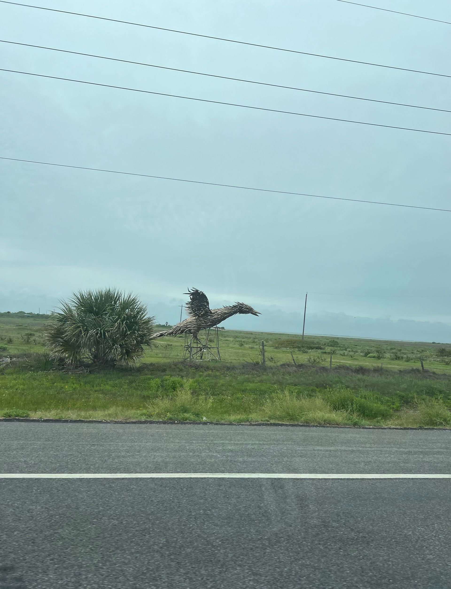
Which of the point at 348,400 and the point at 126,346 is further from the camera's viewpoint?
the point at 126,346

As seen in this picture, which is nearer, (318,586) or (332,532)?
(318,586)

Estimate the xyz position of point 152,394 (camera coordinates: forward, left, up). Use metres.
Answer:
(15.48, 2.40, -3.29)

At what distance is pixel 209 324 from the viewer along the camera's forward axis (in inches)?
982

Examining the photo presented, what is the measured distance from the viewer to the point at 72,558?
3389 mm

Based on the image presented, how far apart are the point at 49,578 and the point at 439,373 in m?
30.1

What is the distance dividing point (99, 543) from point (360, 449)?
16.3 ft

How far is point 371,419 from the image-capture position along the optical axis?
12.3 m

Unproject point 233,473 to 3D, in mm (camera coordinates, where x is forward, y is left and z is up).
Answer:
(5602, -100, -2134)

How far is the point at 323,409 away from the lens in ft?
38.5

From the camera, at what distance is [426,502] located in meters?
4.88

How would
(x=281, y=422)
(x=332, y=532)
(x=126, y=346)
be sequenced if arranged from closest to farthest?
(x=332, y=532), (x=281, y=422), (x=126, y=346)

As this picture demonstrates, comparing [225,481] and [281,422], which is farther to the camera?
[281,422]

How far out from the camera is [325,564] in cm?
344

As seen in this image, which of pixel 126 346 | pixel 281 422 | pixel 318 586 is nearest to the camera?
pixel 318 586

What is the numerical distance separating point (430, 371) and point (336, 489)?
24204 mm

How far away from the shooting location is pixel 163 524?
399 centimetres

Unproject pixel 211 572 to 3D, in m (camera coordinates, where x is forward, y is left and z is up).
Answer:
(3.29, 0.10, -1.95)

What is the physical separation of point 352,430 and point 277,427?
5.16ft

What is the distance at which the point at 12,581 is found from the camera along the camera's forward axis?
3072 millimetres

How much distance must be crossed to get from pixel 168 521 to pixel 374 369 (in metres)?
23.5

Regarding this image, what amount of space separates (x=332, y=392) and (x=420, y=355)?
57212 millimetres

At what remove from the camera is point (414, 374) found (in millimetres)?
24312
